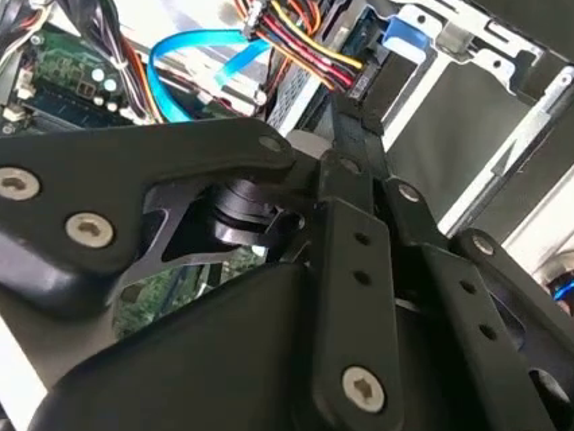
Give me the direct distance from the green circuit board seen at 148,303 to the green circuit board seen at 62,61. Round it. 22 cm
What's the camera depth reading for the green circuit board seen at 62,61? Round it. 35 cm
